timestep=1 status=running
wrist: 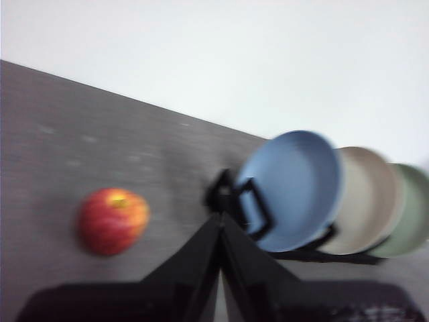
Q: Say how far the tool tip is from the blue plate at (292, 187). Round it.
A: 40 cm
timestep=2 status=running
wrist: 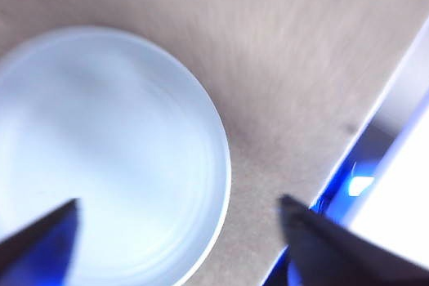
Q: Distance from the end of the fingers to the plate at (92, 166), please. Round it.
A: 17 cm
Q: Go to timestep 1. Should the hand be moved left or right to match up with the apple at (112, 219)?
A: left
